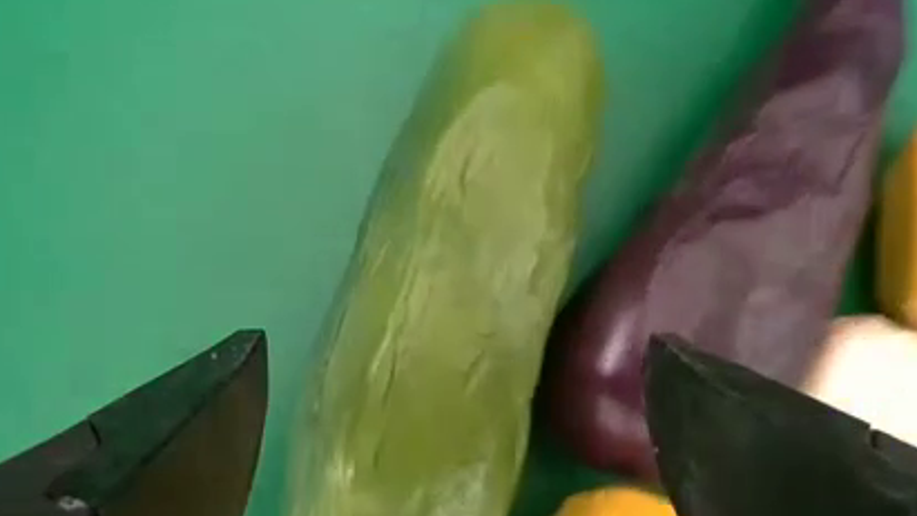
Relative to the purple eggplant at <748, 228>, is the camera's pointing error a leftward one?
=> Yes.
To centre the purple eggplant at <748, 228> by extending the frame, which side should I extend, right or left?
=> Right.
